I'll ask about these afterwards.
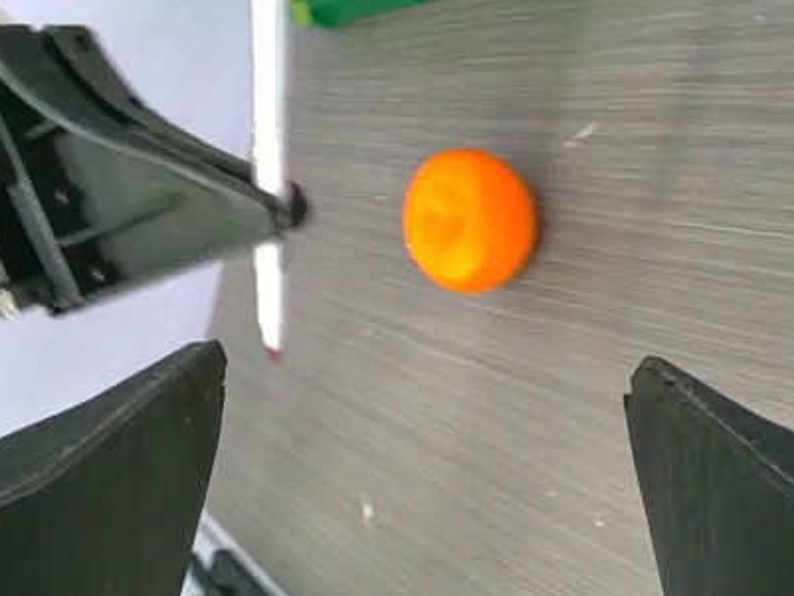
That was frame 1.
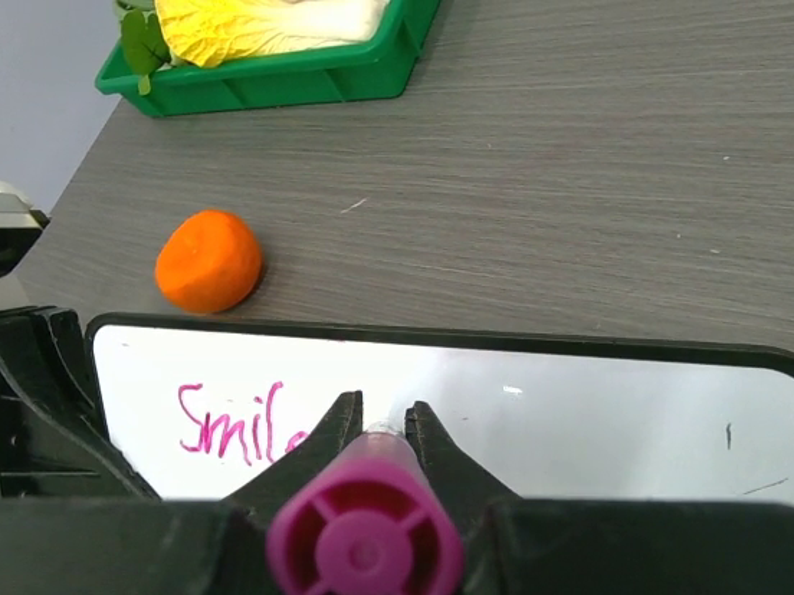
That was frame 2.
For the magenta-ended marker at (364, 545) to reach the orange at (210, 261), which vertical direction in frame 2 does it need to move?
up
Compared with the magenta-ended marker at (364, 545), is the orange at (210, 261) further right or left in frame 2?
left
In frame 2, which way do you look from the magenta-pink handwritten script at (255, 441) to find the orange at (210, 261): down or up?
up
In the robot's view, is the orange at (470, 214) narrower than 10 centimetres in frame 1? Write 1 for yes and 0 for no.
1
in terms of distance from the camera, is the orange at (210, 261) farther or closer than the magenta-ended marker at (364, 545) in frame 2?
farther
